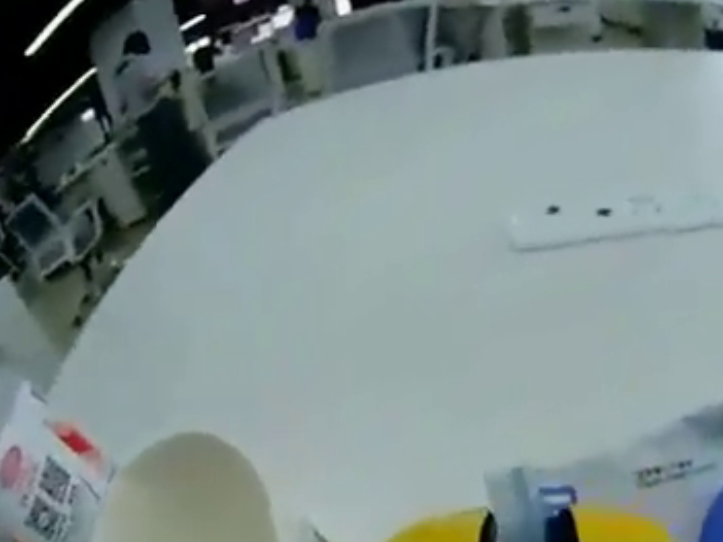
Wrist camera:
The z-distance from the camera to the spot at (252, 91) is 93.9 inches.
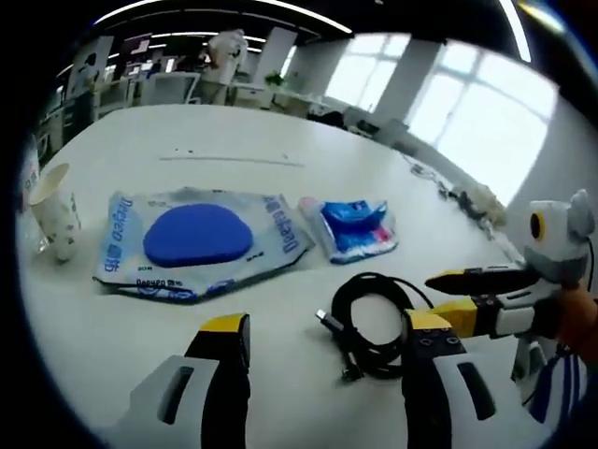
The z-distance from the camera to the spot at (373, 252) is 9.9 inches.
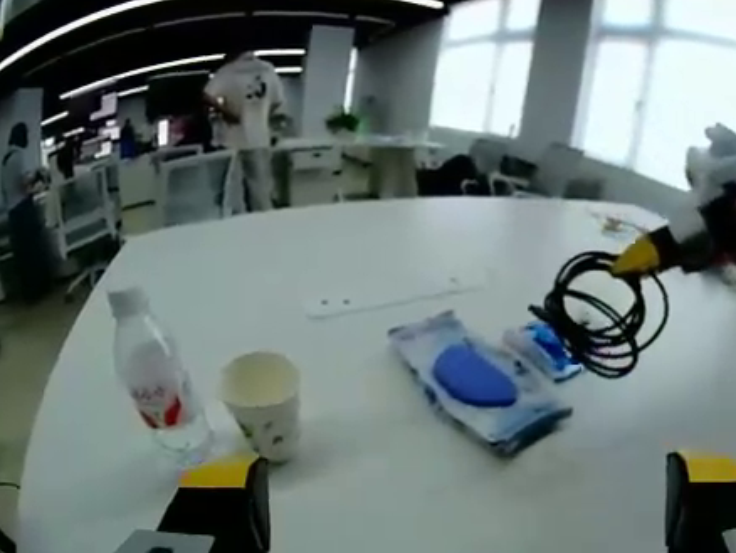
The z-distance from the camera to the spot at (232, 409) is 9.7 inches.
